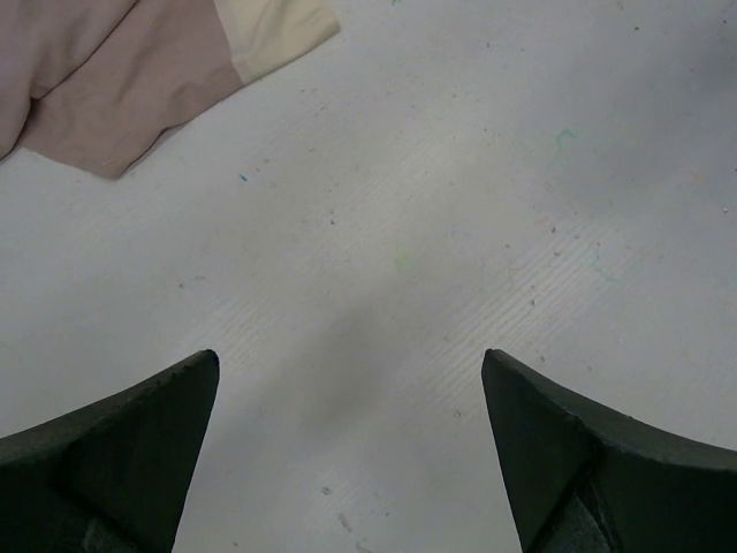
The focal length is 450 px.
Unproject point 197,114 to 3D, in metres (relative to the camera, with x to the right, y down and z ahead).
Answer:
(-0.115, -0.107, 0.287)

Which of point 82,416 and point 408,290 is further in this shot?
point 408,290

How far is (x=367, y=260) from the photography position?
28.6cm

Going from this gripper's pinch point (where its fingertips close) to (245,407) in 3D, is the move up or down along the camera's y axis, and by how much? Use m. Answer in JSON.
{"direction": "down", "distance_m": 0.053}

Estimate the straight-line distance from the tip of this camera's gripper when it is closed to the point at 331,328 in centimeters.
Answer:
13.5

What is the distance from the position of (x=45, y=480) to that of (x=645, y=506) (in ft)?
0.289

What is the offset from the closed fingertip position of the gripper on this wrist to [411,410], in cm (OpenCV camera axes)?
(3.0, 5.7, 13.2)

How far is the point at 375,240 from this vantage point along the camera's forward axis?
28.8cm

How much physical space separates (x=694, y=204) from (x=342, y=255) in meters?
0.243

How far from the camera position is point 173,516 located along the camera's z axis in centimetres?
11.2

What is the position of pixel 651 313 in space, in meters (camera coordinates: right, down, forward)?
(0.182, 0.022, 0.295)

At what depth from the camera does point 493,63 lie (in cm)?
30.4

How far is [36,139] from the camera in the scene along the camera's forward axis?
0.278m

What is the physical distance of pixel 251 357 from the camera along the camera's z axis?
0.277 meters

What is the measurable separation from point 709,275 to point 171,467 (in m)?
0.339

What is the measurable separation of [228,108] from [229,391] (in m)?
0.180

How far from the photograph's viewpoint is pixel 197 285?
0.279 meters

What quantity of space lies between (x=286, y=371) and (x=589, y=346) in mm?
195

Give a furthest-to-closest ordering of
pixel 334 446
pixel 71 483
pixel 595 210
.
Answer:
pixel 595 210, pixel 334 446, pixel 71 483

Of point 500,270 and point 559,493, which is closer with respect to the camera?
point 559,493

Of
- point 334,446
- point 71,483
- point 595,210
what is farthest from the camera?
point 595,210

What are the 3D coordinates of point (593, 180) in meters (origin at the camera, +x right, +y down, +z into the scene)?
(0.147, -0.067, 0.300)

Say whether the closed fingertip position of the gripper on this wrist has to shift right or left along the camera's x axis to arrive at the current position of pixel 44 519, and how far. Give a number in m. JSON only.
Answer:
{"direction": "left", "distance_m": 0.042}

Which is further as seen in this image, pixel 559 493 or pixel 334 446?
pixel 334 446

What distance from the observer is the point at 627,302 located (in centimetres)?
29.5

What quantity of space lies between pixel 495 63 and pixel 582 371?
213mm

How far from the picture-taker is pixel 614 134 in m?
0.304
